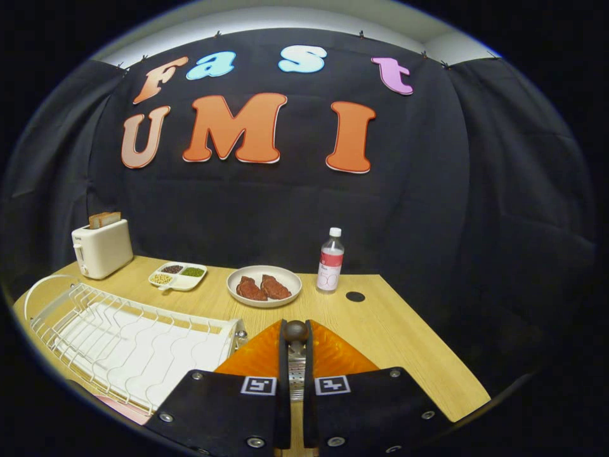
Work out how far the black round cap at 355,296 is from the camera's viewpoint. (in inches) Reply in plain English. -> 19.1 inches.
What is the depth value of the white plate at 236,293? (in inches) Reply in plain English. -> It's about 17.1 inches away.
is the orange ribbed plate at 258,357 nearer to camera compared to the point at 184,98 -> yes
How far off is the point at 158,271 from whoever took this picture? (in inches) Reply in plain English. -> That's 17.9 inches.
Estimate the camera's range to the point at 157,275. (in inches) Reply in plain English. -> Looks like 17.4 inches.
